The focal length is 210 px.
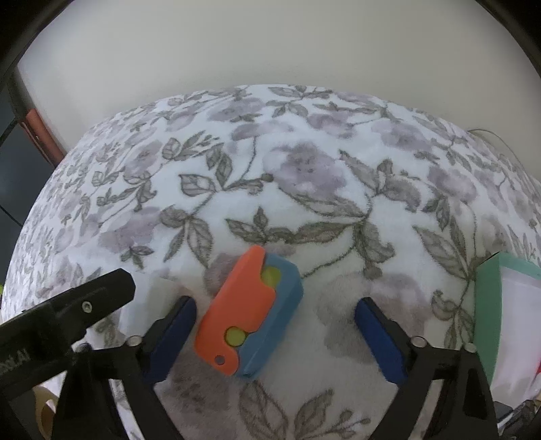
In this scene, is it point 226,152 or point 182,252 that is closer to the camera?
point 182,252

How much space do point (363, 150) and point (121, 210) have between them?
255 millimetres

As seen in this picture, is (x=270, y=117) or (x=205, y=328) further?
(x=270, y=117)

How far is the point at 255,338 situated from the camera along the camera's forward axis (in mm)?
96

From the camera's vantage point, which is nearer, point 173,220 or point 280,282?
point 280,282

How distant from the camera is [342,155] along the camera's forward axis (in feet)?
0.56

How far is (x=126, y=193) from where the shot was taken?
0.19 m

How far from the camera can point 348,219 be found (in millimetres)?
141

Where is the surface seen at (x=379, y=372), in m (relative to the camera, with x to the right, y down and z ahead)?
(0.062, 0.079, 0.093)

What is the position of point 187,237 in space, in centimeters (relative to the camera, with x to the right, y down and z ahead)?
(-6.6, -0.1, 15.0)

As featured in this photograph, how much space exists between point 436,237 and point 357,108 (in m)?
0.19

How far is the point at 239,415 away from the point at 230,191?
6.44 inches

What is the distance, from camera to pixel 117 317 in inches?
4.85

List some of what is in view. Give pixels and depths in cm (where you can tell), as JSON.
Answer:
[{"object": "orange-blue toy", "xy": [250, 311], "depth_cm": 10.1}, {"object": "green tray", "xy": [487, 304]}]

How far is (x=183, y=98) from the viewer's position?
0.30 metres

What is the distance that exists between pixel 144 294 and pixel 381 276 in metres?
0.15

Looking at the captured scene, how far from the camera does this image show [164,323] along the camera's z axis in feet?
0.27

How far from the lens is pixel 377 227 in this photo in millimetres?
136
